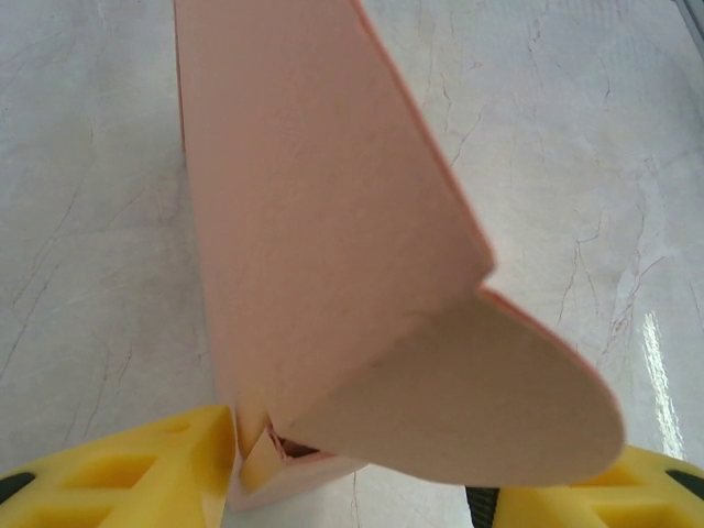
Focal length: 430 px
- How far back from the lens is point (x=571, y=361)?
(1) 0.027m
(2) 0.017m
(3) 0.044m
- 3
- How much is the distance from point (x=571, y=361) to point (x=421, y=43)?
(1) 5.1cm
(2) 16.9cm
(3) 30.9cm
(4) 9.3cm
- 3
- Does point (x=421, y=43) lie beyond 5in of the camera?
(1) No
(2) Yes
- 2
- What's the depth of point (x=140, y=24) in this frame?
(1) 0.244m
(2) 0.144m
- 1
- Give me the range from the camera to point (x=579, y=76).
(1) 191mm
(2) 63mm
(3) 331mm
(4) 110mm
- 3
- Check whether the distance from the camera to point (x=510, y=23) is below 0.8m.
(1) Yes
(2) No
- 1
